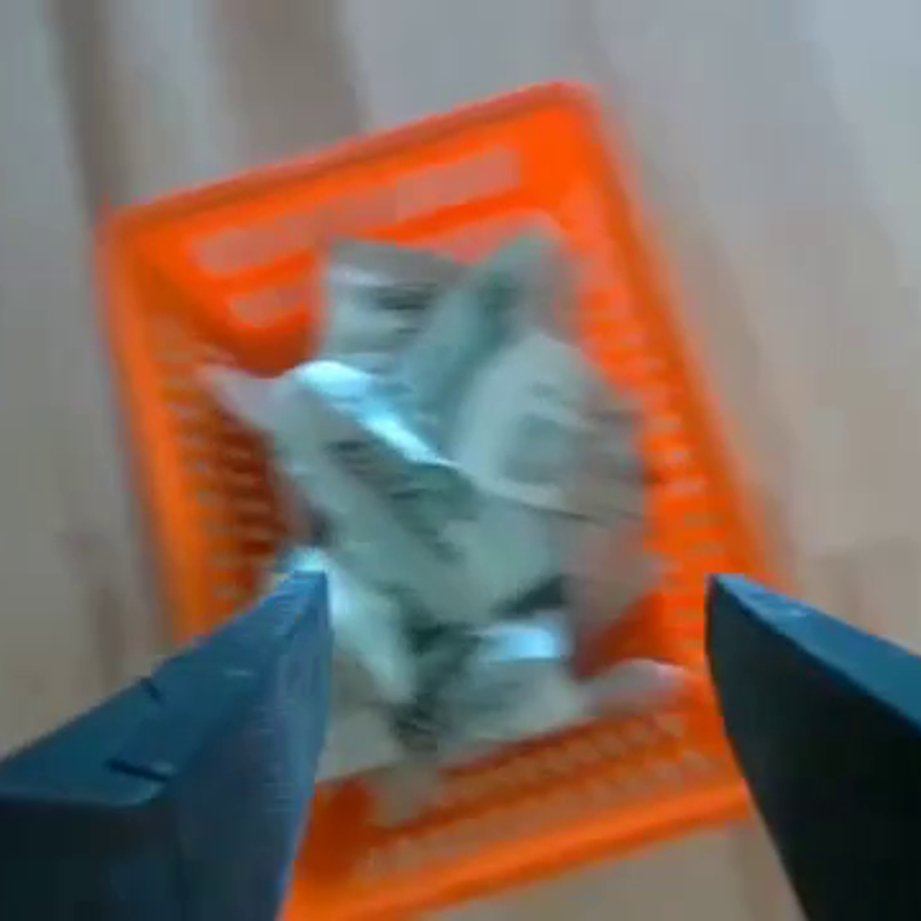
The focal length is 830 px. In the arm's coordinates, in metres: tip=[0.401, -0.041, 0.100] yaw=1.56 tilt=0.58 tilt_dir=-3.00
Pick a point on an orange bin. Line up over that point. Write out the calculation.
Orange bin: pixel (441, 182)
Going straight down, the gripper lands at: (533, 621)
Error right in the image ≈ -0.019 m
Error up in the image ≈ 0.097 m
Image right, in the arm's axes = (cos(yaw), sin(yaw)) = (cos(1.56), sin(1.56)) = (0.011, 1.000)
Image up, in the arm's axes = (-sin(yaw), cos(yaw)) = (-1.000, 0.011)
Move = error right × image right + error up × image up = -0.019 × (0.011, 1.000) + 0.097 × (-1.000, 0.011) = (-0.097, -0.018) m
Target = tip + move = (0.401, -0.041) + (-0.097, -0.018) = (0.304, -0.059) m
Distance to move = √((-0.097)² + (-0.018)²) = 0.099 m
Lined up already (within 0.02 m)? 0.099 ≥ 0.02, so no
